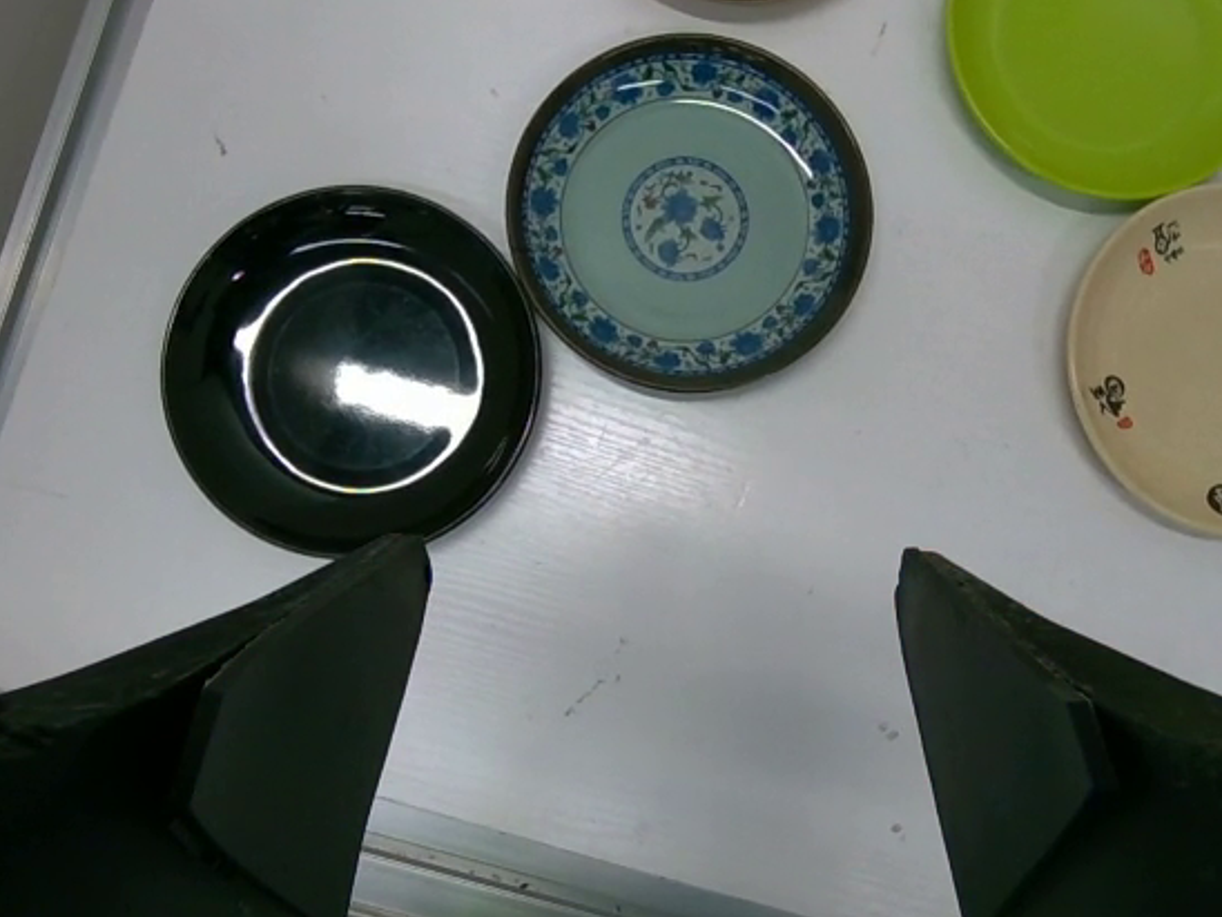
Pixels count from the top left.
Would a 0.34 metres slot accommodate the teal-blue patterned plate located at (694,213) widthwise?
Yes.
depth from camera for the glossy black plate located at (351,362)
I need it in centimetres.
35.8 centimetres.
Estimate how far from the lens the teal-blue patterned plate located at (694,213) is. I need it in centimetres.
37.2 centimetres.
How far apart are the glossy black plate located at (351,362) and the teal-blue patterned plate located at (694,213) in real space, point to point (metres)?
0.156 metres.
